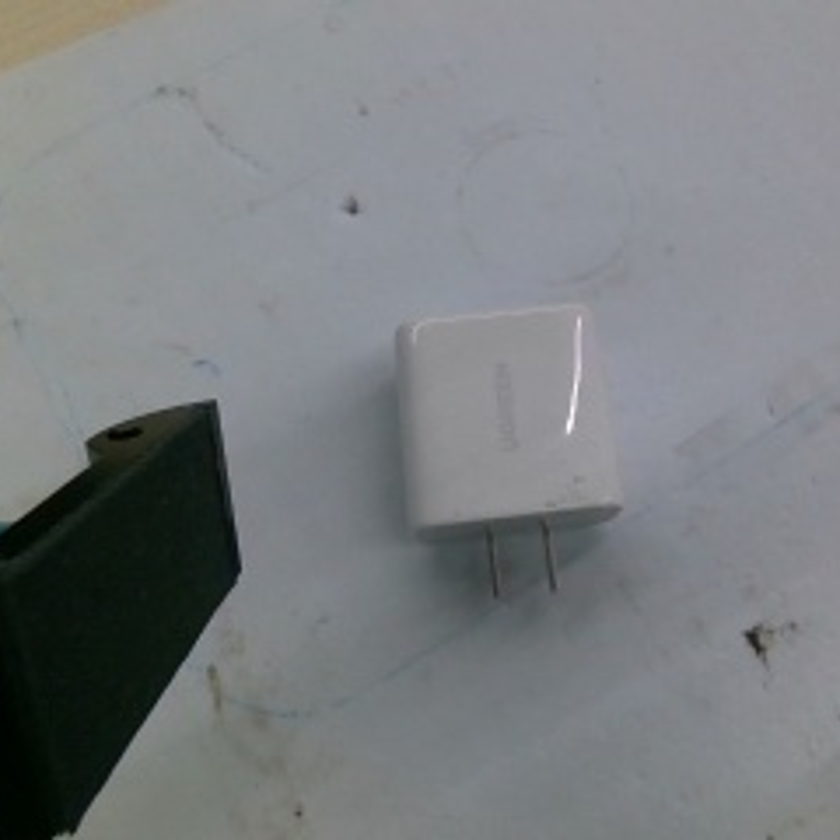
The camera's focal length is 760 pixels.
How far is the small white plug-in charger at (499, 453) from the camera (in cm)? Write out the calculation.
Physical size ~ 4.4 cm
Endpoints: (407, 462), (609, 443)
Apparent size = sqrt((609 - 407)**2 + (462 - 443)**2) = 203 px
Distance = focal length * physical size / apparent size = 760 * 4.4 / 203 = 16.5 cm
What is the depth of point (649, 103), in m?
0.23
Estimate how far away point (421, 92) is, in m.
0.23
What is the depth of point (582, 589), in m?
0.18
